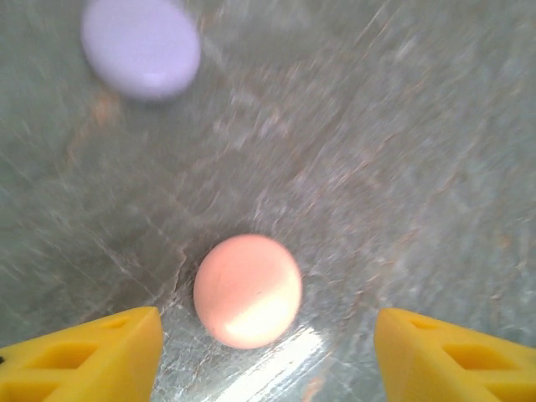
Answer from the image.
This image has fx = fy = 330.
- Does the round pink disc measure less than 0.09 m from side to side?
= yes
